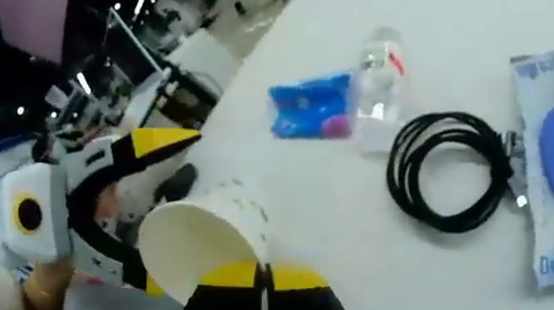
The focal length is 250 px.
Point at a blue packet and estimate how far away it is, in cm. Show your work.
Position in the image: (313, 106)
Opposite edges: (311, 80), (311, 138)
Size in pixels = 138 − 80 = 58 px
Actual size ≈ 7.6 cm
Depth = focal length × actual size ÷ size in pixels = 250 × 7.6 ÷ 58 = 32.8 cm
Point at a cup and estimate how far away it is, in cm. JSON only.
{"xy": [199, 242], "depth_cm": 11.4}
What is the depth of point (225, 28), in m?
4.520
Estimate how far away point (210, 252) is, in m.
0.114
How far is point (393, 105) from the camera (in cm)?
20.2
